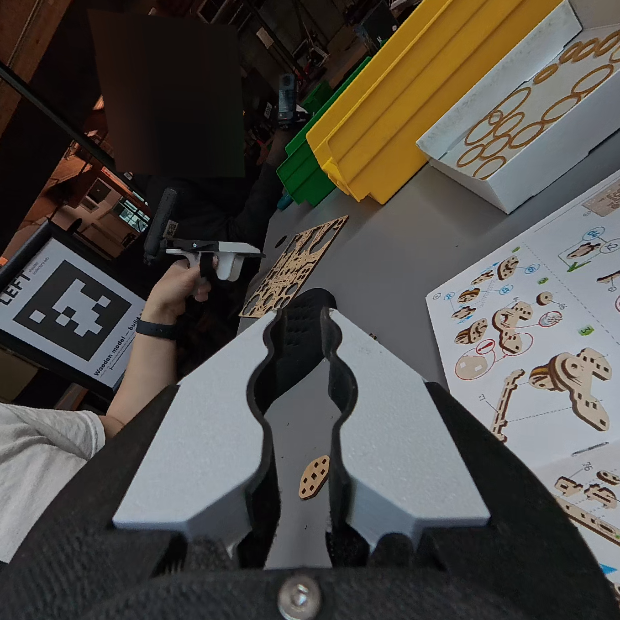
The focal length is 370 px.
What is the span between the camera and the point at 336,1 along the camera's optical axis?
5.422 m

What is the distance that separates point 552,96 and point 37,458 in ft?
1.882

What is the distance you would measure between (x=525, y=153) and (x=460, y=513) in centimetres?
26.1

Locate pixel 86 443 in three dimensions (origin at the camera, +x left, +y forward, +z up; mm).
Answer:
(271, 428, -166)

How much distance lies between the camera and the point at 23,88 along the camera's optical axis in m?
1.527

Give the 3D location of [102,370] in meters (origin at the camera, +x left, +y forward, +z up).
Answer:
(0.448, 0.778, -0.139)

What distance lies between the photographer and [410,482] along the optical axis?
0.220 ft

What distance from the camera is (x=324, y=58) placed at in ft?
13.493

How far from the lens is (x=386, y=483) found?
6.7cm

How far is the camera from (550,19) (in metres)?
0.371

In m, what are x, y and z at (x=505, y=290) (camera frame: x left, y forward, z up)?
(-0.115, 0.220, 0.009)

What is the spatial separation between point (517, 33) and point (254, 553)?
52.7 cm

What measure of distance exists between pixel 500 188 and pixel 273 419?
25.4cm

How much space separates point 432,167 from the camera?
0.431m

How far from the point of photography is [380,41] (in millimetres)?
1030

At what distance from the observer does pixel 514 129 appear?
34.9cm
